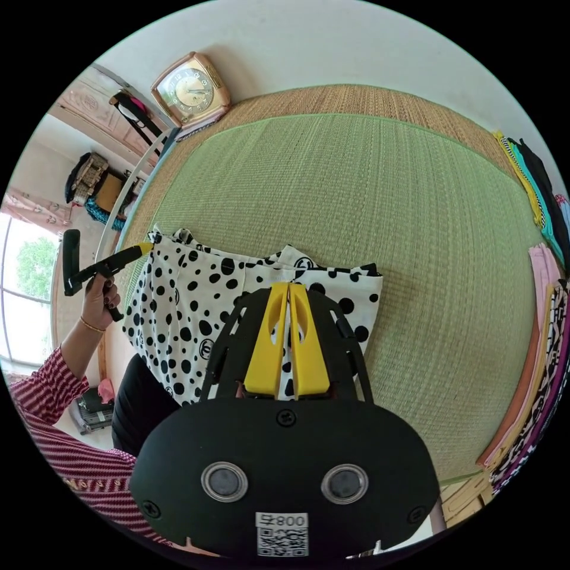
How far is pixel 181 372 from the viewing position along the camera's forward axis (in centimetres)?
28.2

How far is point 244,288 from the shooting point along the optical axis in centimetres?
27.1

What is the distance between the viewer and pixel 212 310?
281mm

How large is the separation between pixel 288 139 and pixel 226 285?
0.385 meters

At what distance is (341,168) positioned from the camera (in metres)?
0.267

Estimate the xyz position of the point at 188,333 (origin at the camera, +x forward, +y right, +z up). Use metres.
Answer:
(0.291, -0.197, -0.086)

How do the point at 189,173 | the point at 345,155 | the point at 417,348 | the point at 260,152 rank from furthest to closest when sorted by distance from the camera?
1. the point at 189,173
2. the point at 260,152
3. the point at 345,155
4. the point at 417,348

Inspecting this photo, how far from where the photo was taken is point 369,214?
0.241 m

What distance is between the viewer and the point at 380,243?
22.9 cm

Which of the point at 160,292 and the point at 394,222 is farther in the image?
the point at 160,292

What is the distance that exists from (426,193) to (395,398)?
1.125 feet

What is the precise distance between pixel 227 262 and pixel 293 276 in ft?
0.429

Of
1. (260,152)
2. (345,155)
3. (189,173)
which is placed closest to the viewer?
(345,155)

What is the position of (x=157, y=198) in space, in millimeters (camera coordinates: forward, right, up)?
(494, -529, 370)

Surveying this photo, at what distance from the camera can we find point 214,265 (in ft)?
0.982

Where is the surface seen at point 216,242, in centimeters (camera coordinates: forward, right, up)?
(33.5, -15.5, 10.2)

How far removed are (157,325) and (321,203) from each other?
0.436 metres

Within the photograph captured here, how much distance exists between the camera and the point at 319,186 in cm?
27.5

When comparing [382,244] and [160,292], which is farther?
[160,292]

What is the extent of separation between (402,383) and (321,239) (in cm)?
25.1

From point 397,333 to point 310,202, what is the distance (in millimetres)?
257

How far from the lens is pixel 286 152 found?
314 mm

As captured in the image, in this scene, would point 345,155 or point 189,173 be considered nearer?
point 345,155
